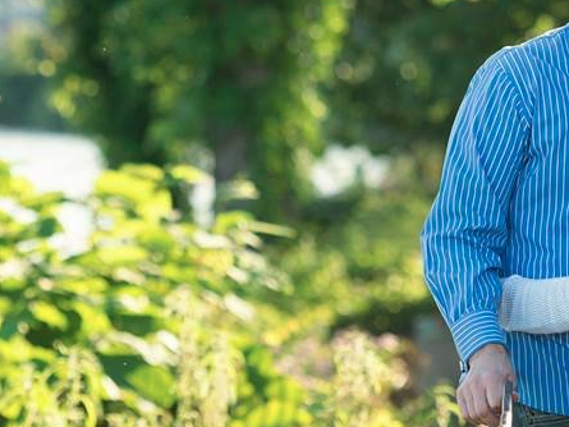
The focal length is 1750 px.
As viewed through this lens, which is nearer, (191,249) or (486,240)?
(486,240)

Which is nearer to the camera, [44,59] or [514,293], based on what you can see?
[514,293]

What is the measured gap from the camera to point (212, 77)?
1287 centimetres

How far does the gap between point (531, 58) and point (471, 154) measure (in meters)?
0.20

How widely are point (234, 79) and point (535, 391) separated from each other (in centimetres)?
1008

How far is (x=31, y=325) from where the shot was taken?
5.24 meters

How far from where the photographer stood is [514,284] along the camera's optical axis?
299 cm

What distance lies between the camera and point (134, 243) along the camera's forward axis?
229 inches

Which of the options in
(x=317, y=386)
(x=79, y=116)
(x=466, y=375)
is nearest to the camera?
(x=466, y=375)

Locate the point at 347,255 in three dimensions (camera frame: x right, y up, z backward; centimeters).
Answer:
(62, -41, -1741)

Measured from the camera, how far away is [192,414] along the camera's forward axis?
14.1ft

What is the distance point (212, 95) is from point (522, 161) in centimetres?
988

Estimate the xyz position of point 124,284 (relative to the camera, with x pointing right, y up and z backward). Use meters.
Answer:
(-0.51, -0.23, -5.62)

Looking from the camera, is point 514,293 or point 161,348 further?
point 161,348

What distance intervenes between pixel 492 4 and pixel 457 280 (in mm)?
16785

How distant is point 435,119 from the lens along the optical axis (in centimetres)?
2107

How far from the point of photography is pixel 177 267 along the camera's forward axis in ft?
18.8

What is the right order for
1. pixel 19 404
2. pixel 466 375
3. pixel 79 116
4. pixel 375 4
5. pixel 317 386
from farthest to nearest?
pixel 375 4 > pixel 79 116 > pixel 317 386 > pixel 19 404 > pixel 466 375

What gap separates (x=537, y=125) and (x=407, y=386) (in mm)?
5959

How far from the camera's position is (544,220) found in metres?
3.01

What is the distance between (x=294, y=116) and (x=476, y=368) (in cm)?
1020

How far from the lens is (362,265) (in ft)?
53.5

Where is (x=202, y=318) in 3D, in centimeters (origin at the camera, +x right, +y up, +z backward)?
(-28, -36, -601)
